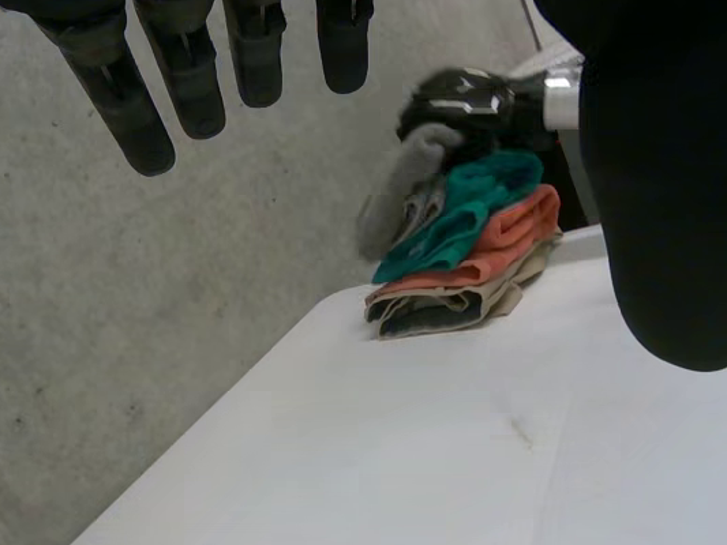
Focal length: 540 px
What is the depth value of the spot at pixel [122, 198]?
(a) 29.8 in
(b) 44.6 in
(a)
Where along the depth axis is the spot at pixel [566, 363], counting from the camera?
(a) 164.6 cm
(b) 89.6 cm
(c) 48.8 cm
(c)
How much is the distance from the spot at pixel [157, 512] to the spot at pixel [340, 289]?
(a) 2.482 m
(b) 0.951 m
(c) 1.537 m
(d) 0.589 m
(d)
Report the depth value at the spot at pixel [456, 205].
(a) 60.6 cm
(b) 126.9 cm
(a)
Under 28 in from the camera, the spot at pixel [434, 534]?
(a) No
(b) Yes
(b)
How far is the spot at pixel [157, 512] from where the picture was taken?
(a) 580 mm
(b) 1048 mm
(a)
